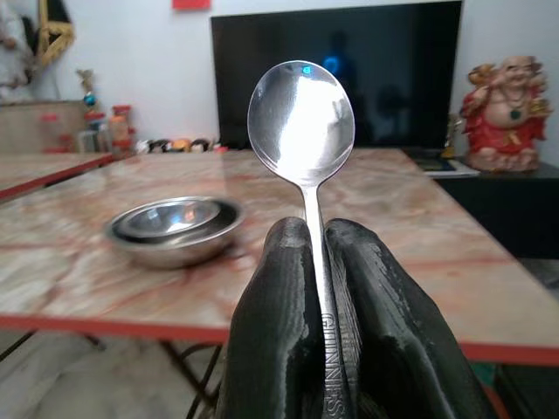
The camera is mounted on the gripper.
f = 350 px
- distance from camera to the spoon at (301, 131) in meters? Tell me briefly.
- Roughly 0.126 metres.
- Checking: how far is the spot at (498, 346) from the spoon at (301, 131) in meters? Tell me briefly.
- I'd say 0.260 metres.
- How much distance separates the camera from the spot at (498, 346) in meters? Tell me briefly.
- It's roughly 0.274 metres from the lens.
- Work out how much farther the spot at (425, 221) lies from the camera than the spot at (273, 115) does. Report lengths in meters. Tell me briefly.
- It's 0.387 metres deeper.
